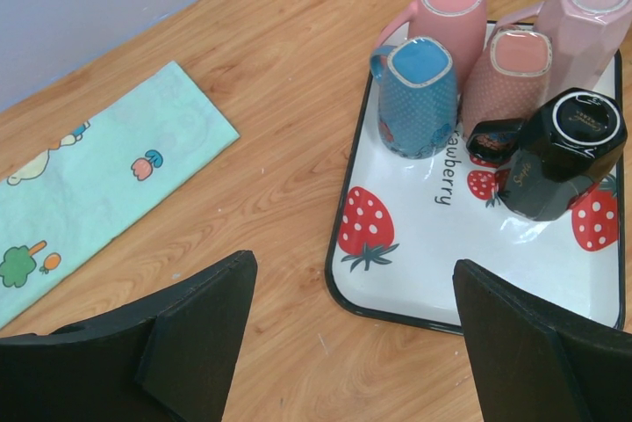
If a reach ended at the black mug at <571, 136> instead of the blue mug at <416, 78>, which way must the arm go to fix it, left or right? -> left
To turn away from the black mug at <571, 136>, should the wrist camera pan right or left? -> left
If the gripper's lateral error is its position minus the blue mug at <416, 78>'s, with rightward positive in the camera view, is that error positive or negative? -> negative
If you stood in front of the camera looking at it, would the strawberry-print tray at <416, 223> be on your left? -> yes
